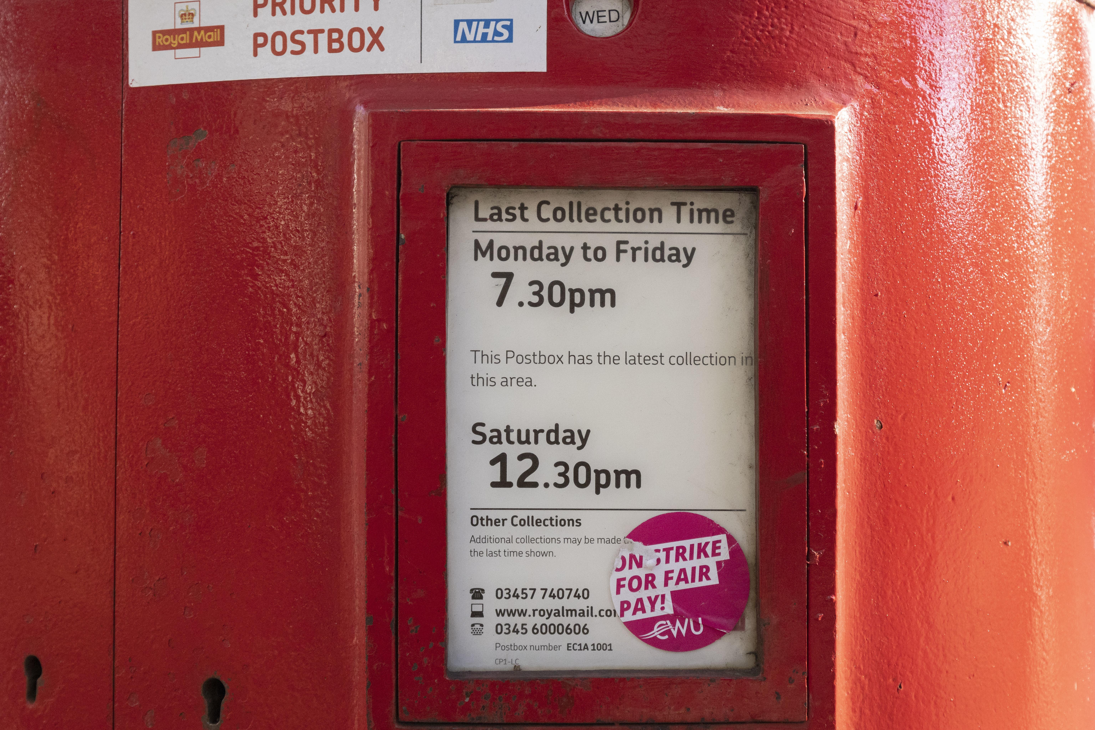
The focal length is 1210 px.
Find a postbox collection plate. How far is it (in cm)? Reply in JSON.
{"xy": [439, 470], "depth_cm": 63.1}
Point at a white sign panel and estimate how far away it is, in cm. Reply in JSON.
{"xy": [601, 431], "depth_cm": 64.2}
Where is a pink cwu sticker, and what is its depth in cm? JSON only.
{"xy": [680, 581], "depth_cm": 64.1}
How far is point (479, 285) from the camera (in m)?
0.642
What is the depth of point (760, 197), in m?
0.628
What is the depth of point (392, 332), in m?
0.631
